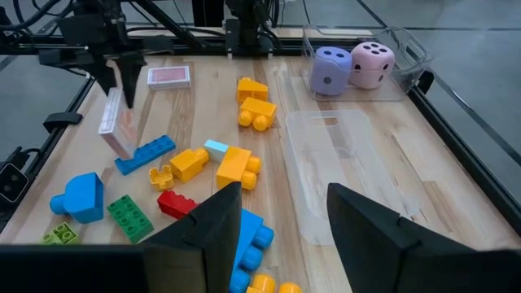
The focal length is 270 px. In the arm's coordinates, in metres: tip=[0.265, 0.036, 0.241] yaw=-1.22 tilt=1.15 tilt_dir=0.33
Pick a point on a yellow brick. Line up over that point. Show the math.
Yellow brick: pixel (189, 161)
Going straight down, the gripper lands: below the image
Gap right in the image ≈ -0.110 m
Gap up in the image ≈ 0.214 m
Image right, in the arm's axes = (cos(yaw), sin(yaw)) = (cos(-1.22), sin(-1.22)) = (0.344, -0.939)
Image up, in the arm's axes = (-sin(yaw), cos(yaw)) = (0.939, 0.344)
Move = gap right · image right + gap up · image up = -0.110 · (0.344, -0.939) + 0.214 · (0.939, 0.344) = (0.163, 0.177) m
Target = tip + move = (0.265, 0.036) + (0.163, 0.177) = (0.428, 0.213) m
Length of the move = √(0.163² + 0.177²) = 0.241 m
Lined up to begin with (within 0.02 m)? 0.241 ≥ 0.02, so no
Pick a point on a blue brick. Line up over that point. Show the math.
Blue brick: pixel (147, 153)
Going straight down, the gripper lands: below the image
Gap right in the image ≈ -0.188 m
Gap up in the image ≈ 0.246 m
Image right, in the arm's axes = (cos(yaw), sin(yaw)) = (cos(-1.22), sin(-1.22)) = (0.344, -0.939)
Image up, in the arm's axes = (-sin(yaw), cos(yaw)) = (0.939, 0.344)
Move = gap right · image right + gap up · image up = -0.188 · (0.344, -0.939) + 0.246 · (0.939, 0.344) = (0.166, 0.261) m
Target = tip + move = (0.265, 0.036) + (0.166, 0.261) = (0.431, 0.297) m
Length of the move = √(0.166² + 0.261²) = 0.309 m
Lined up to begin with (within 0.02 m)? 0.309 ≥ 0.02, so no
